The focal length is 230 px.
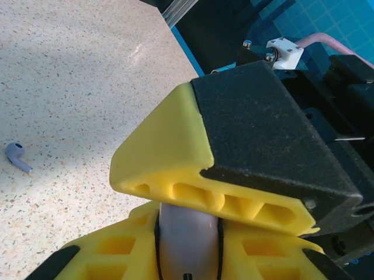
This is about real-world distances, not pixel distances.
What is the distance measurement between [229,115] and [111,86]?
0.354 m

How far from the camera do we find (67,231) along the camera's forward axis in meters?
0.230

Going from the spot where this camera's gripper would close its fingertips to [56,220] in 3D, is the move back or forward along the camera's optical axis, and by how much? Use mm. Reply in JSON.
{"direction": "forward", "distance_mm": 135}

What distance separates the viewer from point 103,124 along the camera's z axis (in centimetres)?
32.9

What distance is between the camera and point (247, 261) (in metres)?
0.060

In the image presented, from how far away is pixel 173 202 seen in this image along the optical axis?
6.6cm

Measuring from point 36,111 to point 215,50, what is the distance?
0.563 meters

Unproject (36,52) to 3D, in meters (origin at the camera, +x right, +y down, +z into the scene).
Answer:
(-0.203, -0.119, 0.305)

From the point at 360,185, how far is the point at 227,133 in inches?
1.38

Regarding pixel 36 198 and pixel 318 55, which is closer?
pixel 36 198

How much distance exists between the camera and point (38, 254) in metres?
0.205

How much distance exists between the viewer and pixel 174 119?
65 millimetres

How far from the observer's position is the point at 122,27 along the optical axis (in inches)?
19.24

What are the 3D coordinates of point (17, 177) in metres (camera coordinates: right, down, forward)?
(-0.166, 0.037, 0.221)

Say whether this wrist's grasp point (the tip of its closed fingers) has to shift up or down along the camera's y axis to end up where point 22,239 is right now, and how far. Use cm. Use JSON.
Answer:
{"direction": "down", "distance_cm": 5.5}

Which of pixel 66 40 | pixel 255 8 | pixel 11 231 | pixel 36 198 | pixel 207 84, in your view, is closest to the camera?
pixel 207 84

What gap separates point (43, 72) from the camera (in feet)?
0.974

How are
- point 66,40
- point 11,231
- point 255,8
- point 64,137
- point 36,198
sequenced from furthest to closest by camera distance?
1. point 255,8
2. point 66,40
3. point 64,137
4. point 36,198
5. point 11,231

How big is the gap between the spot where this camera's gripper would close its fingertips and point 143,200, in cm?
23.8

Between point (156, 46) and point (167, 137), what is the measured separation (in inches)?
21.88

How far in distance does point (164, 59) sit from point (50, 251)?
0.469 meters

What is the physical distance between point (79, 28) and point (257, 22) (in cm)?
46.4

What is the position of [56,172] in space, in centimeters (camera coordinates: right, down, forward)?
(-14.4, 3.7, 25.0)

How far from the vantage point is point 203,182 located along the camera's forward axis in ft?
0.186

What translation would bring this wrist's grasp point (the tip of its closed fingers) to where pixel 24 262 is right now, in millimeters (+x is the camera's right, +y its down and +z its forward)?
(-143, 72, 103)

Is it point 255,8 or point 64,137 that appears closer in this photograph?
point 64,137
